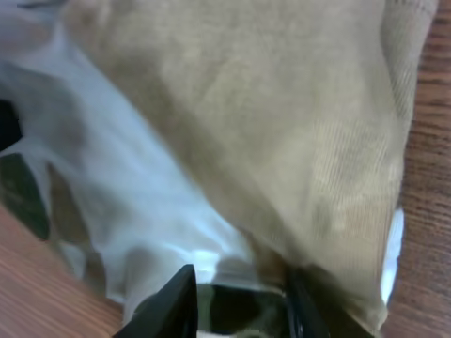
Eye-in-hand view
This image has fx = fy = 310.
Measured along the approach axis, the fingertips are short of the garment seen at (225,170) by 1.9 cm.
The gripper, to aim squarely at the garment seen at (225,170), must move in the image up.
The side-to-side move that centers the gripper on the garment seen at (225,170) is 0.7 cm left.
